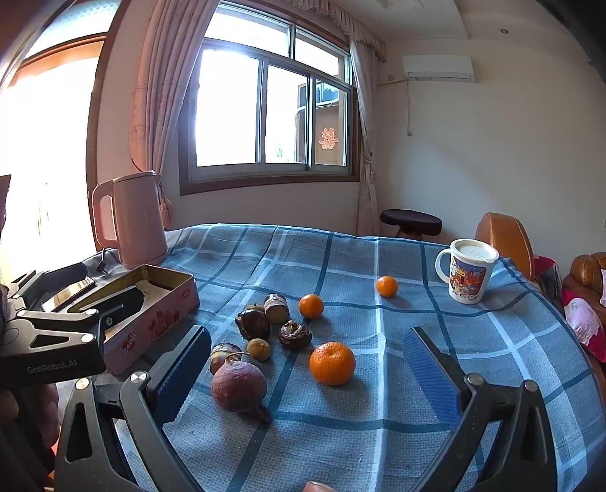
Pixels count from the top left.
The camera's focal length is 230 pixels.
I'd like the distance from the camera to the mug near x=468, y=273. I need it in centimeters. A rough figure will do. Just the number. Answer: 32
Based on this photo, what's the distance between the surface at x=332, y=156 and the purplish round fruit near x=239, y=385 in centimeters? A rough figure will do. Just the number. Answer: 231
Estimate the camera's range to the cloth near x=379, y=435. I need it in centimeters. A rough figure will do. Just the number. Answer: 15
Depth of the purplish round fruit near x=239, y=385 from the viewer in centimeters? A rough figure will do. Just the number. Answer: 16
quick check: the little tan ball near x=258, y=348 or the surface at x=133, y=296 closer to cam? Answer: surface at x=133, y=296
